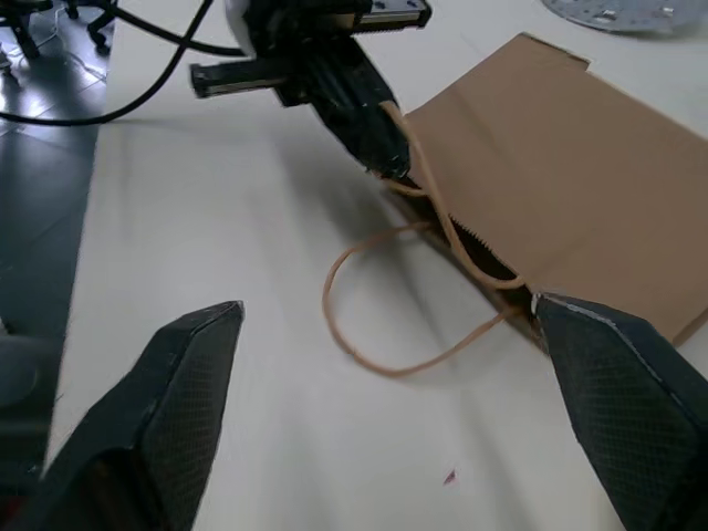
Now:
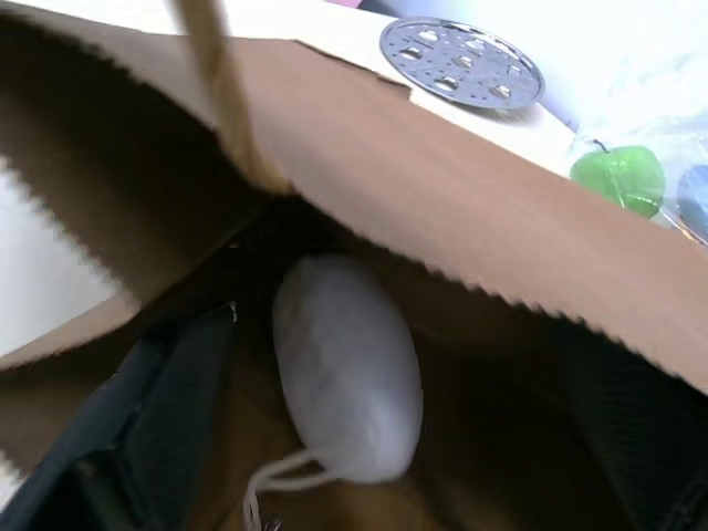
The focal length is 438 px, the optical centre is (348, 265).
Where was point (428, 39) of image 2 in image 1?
out of view
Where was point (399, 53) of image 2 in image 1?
out of view
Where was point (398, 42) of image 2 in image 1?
out of view
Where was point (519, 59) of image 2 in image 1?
out of view
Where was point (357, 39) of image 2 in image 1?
out of view
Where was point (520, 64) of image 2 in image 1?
out of view
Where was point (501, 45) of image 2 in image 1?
out of view
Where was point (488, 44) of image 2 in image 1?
out of view
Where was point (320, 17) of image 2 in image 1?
out of view
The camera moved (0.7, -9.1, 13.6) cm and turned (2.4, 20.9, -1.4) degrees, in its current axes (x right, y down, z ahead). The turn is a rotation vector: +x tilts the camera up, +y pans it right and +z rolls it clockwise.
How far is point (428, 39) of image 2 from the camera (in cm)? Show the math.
Same point in image 1: out of view, so can't triangulate
Estimated depth ≈ 48.0 cm
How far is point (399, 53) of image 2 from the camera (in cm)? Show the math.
Same point in image 1: out of view, so can't triangulate
Estimated depth ≈ 44.2 cm
